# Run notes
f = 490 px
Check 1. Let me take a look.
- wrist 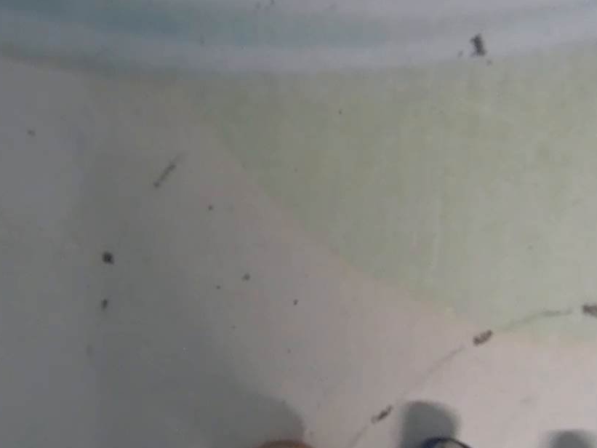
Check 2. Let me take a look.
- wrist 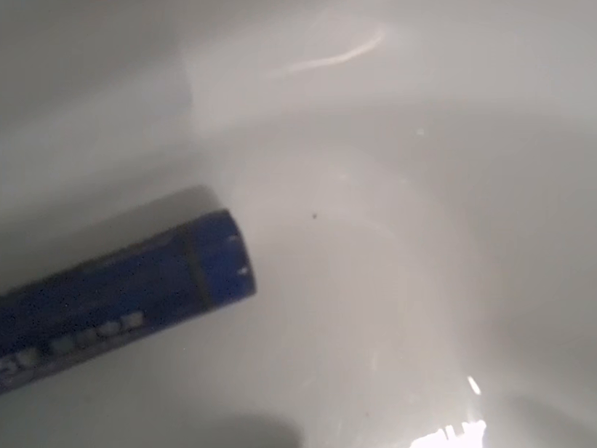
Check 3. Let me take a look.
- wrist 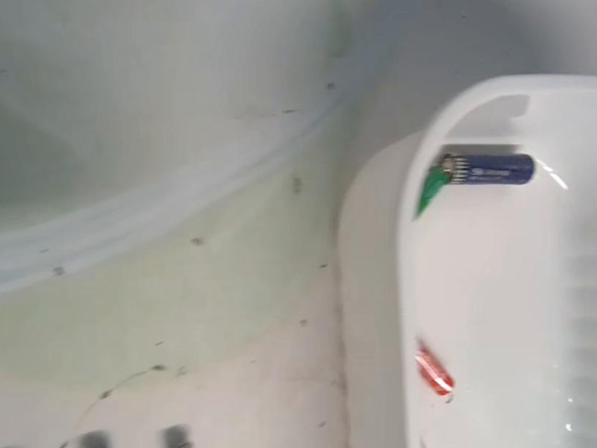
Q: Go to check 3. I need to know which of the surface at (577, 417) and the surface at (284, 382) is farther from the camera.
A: the surface at (577, 417)
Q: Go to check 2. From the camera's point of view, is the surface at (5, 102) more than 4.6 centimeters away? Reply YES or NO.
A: YES
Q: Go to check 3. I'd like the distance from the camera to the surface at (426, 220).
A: 22.4 centimeters
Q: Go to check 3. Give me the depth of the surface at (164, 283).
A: 18.4 centimeters
